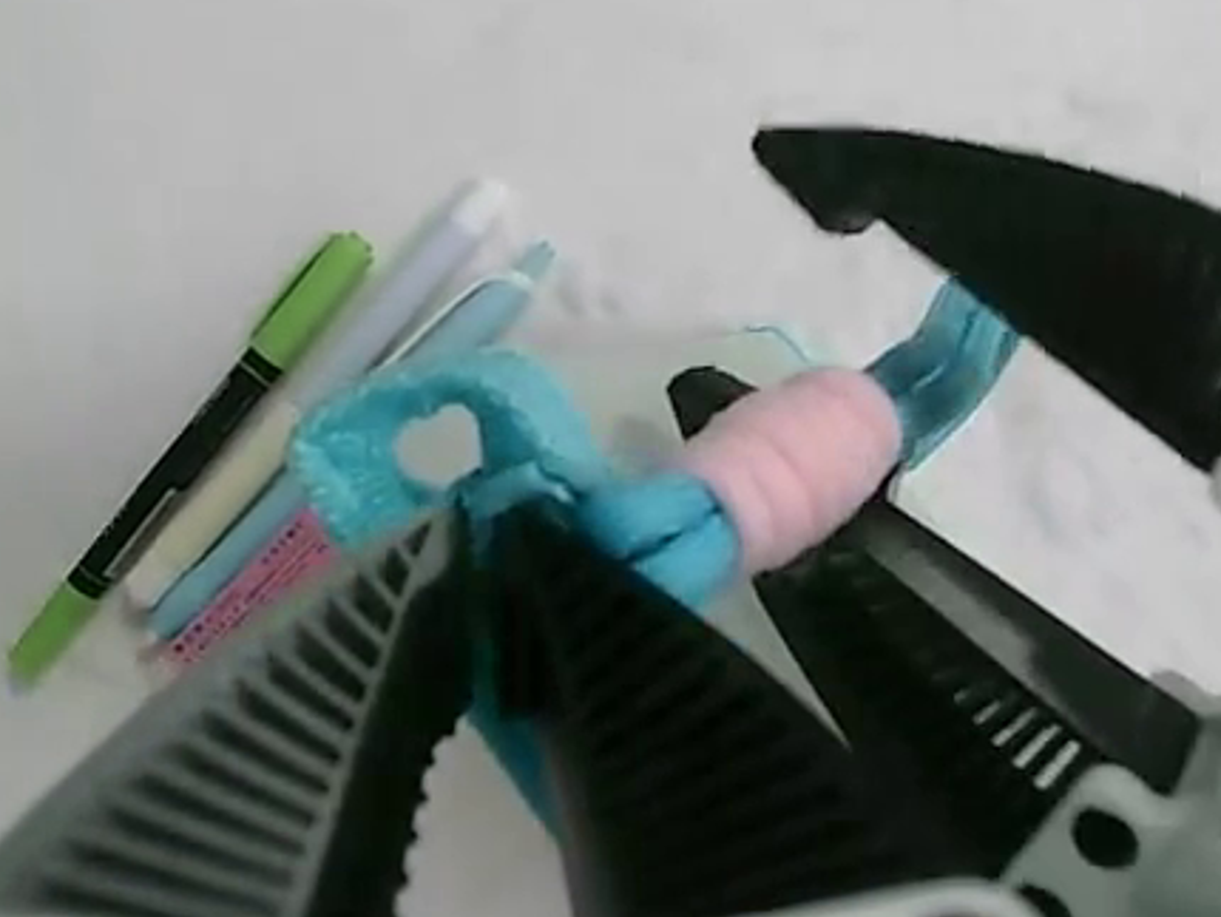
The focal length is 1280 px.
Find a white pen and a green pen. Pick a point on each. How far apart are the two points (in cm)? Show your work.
White pen: pixel (447, 239), depth ≈ 34.4 cm
Green pen: pixel (322, 288), depth ≈ 34.0 cm
Offset across the image ≈ 3.5 cm
Depth offset = 34.4 - 34.0 = 0.4 cm
Straight-line distance = √(offset across the image² + depth offset²) = √(3.5² + 0.4²) = 3.5 cm
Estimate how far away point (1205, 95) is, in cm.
32.8
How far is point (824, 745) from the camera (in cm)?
9.0
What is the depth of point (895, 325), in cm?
32.6
